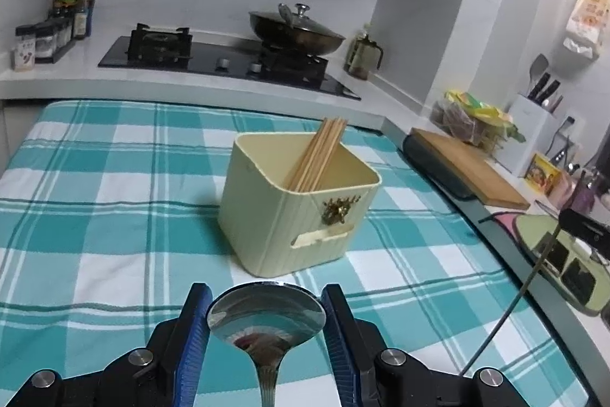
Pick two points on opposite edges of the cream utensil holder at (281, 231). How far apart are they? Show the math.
Actual size ≈ 17.4 cm
Edge pixels: (223, 191), (360, 221)
Size in pixels = √((360 − 223)² + (221 − 191)²) = 140 px
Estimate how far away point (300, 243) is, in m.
0.38
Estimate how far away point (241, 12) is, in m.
1.14
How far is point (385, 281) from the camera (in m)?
0.43
